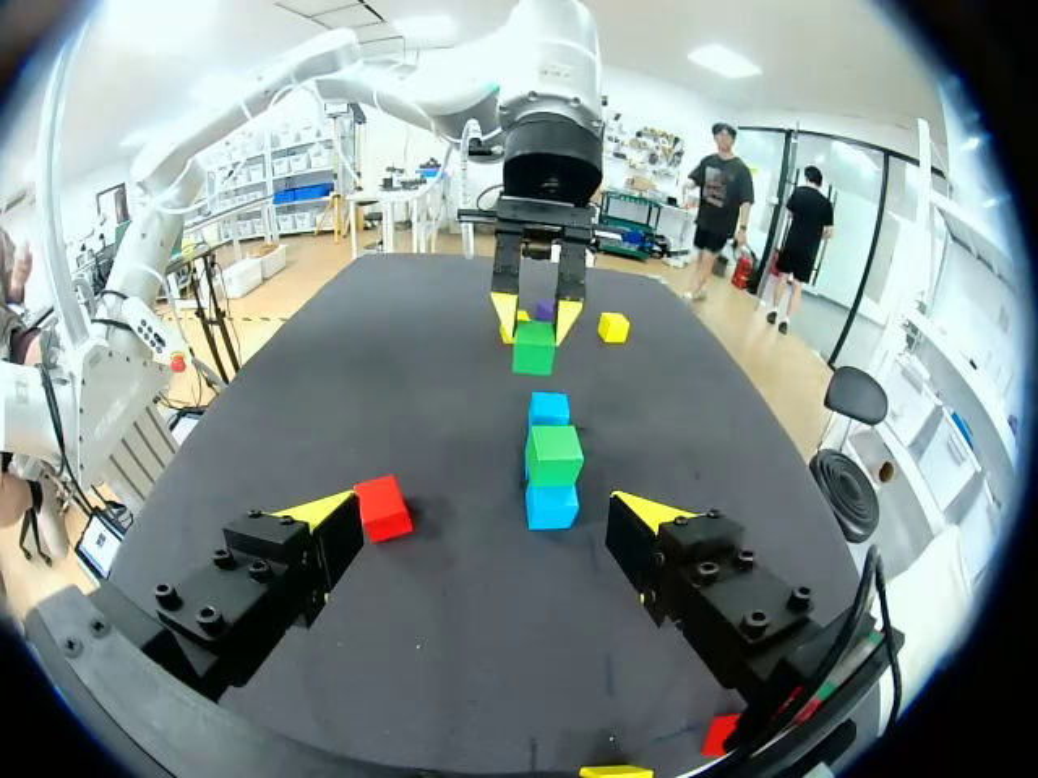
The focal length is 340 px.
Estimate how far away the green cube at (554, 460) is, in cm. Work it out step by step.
Real span ~ 3.8 cm
Endpoints: (553, 427), (555, 486)
Span in pixels = sqrt((555 - 553)**2 + (486 - 427)**2) = 59 px
Depth = focal length * real span / span in pixels = 340 * 3.8 / 59 = 21.9 cm
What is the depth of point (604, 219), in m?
3.653
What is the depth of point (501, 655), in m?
0.147
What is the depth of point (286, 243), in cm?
362.0
